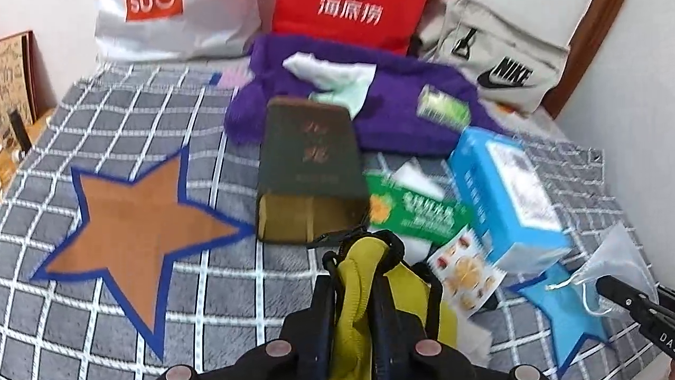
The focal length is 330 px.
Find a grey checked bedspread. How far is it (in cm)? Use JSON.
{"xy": [91, 337], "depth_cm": 15.8}
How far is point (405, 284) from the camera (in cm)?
12.6
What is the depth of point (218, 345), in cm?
19.1
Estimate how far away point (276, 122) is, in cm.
26.0
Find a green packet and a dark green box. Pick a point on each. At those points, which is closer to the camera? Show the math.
Green packet: at (418, 212), depth: about 26.5 cm
Dark green box: at (307, 175), depth: about 22.7 cm
Comparison: 22.7 < 26.5
Closer to the camera: dark green box
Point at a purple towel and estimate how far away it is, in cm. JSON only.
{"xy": [391, 105], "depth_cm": 43.5}
